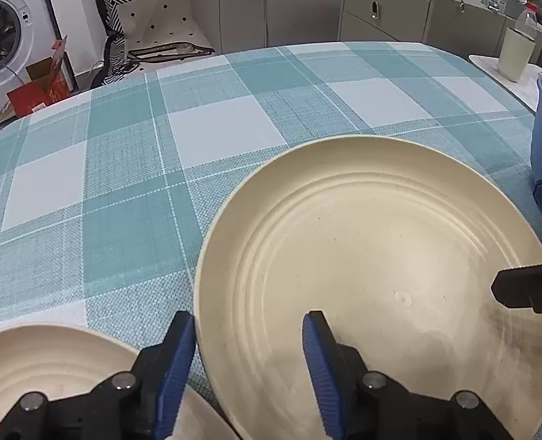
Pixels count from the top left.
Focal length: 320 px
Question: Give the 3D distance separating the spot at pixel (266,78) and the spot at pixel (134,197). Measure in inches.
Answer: about 7.0 in

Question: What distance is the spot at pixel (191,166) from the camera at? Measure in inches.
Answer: about 8.4 in

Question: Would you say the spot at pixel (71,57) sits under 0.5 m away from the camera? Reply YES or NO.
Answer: NO

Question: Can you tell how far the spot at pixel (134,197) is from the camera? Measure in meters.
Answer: about 0.195 m

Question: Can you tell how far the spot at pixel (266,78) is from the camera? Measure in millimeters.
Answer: about 291 mm

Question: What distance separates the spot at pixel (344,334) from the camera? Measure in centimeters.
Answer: about 14.3 cm

